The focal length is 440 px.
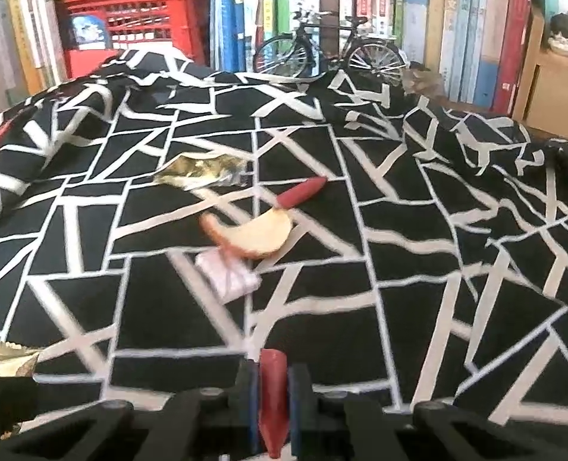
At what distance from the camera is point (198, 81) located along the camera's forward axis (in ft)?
1.475

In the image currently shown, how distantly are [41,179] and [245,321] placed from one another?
0.264 meters

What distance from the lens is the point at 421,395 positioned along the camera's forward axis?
0.708 feet

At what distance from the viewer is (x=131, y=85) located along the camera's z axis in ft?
1.487

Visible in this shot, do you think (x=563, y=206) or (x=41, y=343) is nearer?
(x=41, y=343)

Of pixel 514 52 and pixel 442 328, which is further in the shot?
pixel 514 52

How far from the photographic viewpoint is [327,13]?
1.536ft

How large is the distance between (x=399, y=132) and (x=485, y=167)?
0.283 feet

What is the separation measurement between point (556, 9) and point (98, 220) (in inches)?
19.64

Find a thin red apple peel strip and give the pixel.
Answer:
[273, 400]

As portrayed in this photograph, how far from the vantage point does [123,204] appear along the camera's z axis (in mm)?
344

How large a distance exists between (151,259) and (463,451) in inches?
10.39

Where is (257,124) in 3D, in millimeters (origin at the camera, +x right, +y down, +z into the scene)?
(-26, -106, 433)

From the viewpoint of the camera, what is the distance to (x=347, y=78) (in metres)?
0.471

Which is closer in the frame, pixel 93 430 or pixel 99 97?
pixel 93 430

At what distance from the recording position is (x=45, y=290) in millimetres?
279

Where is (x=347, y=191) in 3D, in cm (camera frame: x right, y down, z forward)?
(4.9, -3.1, 34.7)

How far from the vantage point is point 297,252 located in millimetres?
296
